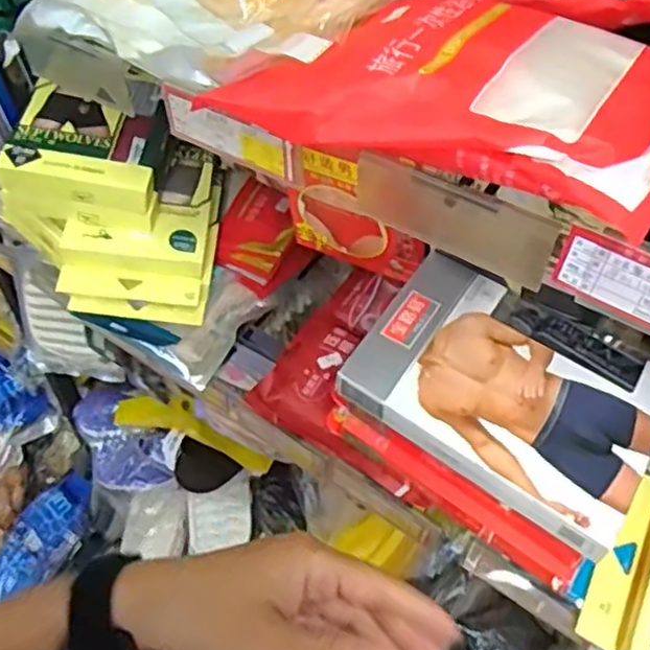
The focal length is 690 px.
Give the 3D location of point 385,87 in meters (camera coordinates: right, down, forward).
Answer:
(0.028, -0.114, 0.318)

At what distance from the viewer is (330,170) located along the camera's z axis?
551 mm

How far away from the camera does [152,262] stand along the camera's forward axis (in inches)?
25.03

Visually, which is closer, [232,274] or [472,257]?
[472,257]

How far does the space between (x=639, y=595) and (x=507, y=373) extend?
0.562 ft

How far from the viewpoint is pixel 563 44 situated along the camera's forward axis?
0.34 metres

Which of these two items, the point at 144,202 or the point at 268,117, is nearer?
the point at 268,117

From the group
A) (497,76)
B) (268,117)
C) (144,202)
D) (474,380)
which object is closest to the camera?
(497,76)

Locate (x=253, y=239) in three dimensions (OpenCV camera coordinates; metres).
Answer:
(-0.078, -0.095, 0.736)

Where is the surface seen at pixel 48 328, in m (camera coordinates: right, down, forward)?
(-0.402, 0.000, 0.996)

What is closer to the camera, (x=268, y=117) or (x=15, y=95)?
(x=268, y=117)

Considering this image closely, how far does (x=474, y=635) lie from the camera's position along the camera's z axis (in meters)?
0.88

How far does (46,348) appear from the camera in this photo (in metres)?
1.01

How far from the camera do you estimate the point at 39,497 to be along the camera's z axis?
127.3 centimetres

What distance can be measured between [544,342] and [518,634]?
516 mm

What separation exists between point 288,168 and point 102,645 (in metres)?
0.25

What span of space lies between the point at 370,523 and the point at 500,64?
0.82m

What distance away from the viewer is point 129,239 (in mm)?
633

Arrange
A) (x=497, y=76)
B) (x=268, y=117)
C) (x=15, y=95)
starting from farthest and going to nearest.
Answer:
(x=15, y=95)
(x=268, y=117)
(x=497, y=76)

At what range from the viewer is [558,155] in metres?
0.28

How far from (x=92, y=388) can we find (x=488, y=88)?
3.623 feet

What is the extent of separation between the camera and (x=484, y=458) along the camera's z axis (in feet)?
1.58

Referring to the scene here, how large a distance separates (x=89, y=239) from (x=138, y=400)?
564 mm
